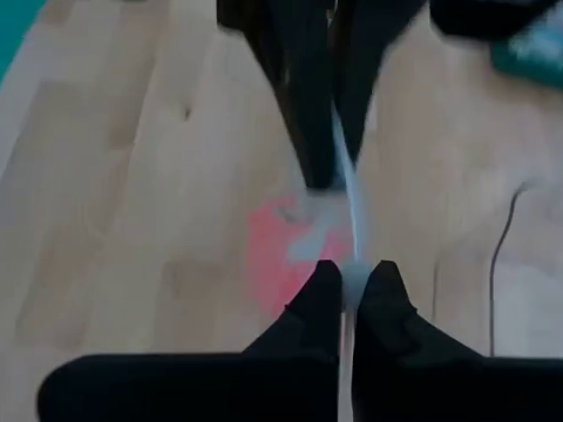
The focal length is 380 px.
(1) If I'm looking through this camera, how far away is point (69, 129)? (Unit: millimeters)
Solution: It's roughly 315 mm from the lens.
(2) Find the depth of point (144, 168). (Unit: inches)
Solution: About 12.3 in from the camera.
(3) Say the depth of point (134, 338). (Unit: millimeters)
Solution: Close to 263 mm.
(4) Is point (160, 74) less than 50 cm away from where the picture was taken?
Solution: Yes
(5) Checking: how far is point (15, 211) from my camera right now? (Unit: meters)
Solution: The depth is 0.284 m.
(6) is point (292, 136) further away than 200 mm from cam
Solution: No
